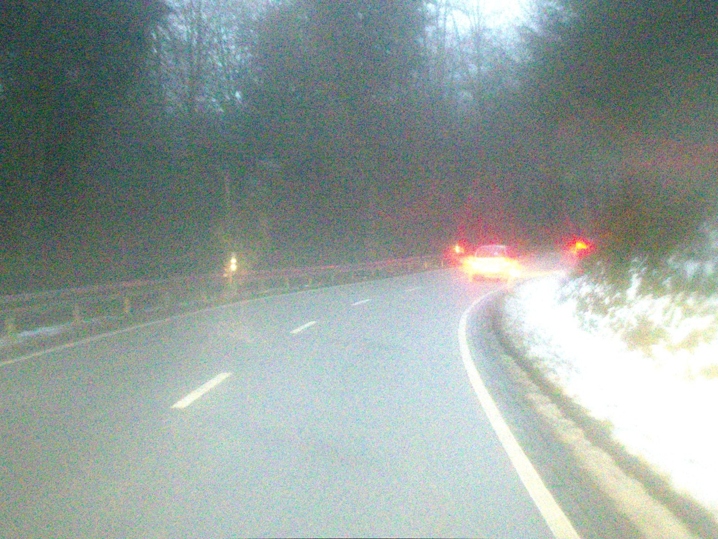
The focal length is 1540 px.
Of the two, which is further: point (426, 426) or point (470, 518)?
point (426, 426)

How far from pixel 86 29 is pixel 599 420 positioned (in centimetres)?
2571

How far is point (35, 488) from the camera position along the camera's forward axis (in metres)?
9.49

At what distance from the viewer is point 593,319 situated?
27298mm

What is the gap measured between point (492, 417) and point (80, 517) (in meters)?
6.50

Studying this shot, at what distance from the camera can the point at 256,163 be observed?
219ft

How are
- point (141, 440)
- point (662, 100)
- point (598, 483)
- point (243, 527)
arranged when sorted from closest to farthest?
point (243, 527) → point (598, 483) → point (141, 440) → point (662, 100)

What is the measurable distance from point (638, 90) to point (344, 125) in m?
26.2

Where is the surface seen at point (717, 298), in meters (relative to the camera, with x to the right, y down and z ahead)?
(4.05, 0.32, 17.36)

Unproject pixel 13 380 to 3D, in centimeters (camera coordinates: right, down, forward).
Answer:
(-384, 123, 1705)

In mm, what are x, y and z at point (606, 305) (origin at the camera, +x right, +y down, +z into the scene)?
(4473, 647, 27882)

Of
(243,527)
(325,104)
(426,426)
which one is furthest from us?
(325,104)

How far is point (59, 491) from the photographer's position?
9.45m

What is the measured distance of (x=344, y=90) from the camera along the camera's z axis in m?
65.2

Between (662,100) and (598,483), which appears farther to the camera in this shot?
(662,100)

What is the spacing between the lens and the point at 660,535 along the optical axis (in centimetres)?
845

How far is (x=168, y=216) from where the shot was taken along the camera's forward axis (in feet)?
192

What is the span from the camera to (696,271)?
747 inches

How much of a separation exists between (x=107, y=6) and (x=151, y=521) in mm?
29804

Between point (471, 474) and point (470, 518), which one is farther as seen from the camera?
point (471, 474)

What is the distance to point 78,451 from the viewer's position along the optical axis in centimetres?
1134

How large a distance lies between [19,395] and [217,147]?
138ft

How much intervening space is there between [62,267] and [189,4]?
7452mm
